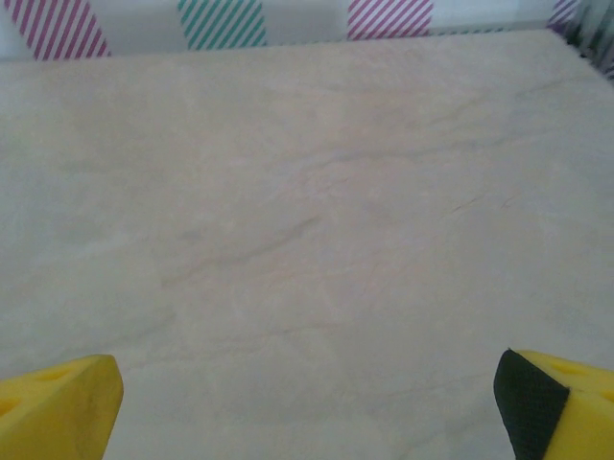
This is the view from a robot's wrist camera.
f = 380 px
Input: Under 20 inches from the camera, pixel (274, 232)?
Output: yes
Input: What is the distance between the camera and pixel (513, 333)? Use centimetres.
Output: The camera is 17.2 centimetres from pixel (513, 333).
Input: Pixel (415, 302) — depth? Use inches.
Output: It's roughly 7.3 inches from the lens.
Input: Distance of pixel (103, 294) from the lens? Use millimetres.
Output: It's 199 millimetres away.
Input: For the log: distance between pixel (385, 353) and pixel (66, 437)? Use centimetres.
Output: It comes to 12.7 centimetres.
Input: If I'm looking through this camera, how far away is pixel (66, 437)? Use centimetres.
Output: 7.4 centimetres or so.
